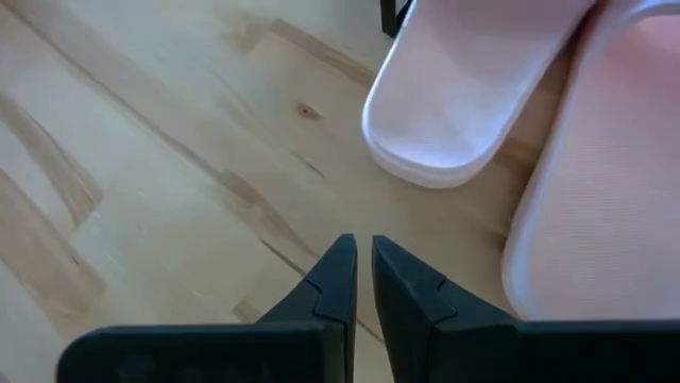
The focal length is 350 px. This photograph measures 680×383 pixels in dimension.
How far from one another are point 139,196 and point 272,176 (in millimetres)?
98

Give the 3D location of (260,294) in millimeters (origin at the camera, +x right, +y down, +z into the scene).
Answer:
(-47, 62, 207)

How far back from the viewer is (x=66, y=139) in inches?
10.49

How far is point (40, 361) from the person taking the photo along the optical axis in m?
0.223

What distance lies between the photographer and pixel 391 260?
0.283 ft

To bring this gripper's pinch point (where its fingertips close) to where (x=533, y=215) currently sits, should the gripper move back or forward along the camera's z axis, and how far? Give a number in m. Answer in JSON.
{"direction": "forward", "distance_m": 0.055}

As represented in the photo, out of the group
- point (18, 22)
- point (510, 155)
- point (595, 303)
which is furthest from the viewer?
point (18, 22)

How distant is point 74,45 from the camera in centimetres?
29.2

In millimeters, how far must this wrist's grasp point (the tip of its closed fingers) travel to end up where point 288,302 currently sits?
49

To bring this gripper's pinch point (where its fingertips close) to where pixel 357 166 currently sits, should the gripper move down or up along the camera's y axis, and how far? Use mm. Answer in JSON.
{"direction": "up", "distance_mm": 34}

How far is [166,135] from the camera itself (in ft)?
0.816

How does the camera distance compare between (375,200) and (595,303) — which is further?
(375,200)

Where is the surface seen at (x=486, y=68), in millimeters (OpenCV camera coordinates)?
(82, -68, 192)

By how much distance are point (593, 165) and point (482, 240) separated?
64 millimetres

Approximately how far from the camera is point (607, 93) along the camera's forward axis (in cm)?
17.1

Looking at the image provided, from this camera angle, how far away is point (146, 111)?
25.8 centimetres

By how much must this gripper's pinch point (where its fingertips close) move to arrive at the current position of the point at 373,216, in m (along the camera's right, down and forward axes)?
(0.010, -0.003, 0.097)

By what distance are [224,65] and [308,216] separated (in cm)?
13.3

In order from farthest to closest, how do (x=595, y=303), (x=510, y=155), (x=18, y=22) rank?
(x=18, y=22) > (x=510, y=155) > (x=595, y=303)

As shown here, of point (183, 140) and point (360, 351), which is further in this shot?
point (183, 140)

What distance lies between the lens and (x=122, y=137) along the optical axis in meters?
0.256

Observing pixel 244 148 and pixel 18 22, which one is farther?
pixel 18 22

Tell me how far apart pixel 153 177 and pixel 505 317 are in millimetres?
244

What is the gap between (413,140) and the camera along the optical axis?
0.618 ft

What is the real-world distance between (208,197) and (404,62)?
0.150 metres

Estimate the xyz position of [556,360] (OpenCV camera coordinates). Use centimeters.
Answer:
(2.3, 1.8, 3.6)

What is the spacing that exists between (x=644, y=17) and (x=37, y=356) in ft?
1.299
